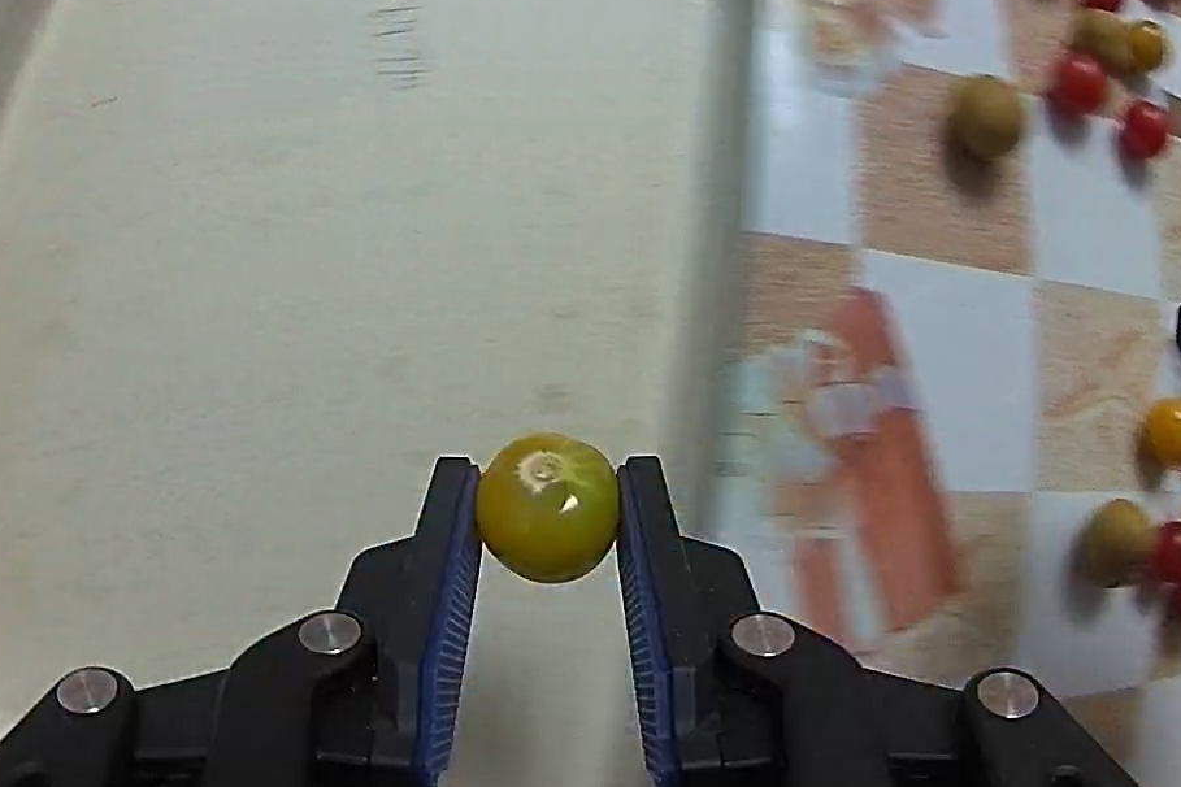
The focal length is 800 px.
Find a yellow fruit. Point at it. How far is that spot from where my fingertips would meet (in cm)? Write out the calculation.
Where the fingertips would meet: at (548, 485), depth ≈ 13.1 cm
Yellow fruit: at (545, 492), depth ≈ 11.0 cm
Forward = object depth − fingertip depth = 11.0 − 13.1 = -2.1 cm
Right of the fingertips ≈ 0.0 cm
Down from the fingertips ≈ -0.4 cm
Distance = √(forward² + right² + down²) = √((-2.1)² + 0.0² + (-0.4)²) = 2.1 cm
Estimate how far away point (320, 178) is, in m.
0.199
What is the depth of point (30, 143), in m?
0.193
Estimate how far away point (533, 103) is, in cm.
21.1
